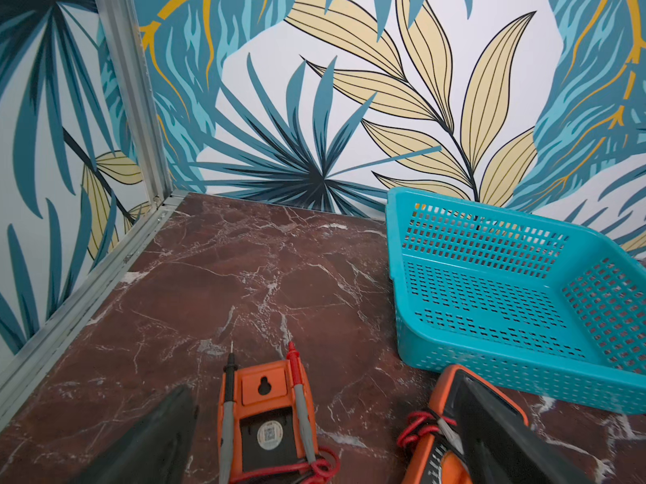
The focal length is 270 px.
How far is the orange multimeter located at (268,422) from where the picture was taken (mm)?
229 mm
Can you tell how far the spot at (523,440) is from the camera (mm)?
65 mm
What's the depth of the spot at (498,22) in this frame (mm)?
389 mm
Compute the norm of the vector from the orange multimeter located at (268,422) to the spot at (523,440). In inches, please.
8.3 in
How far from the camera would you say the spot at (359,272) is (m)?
0.430 m
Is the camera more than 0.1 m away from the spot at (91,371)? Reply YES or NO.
YES
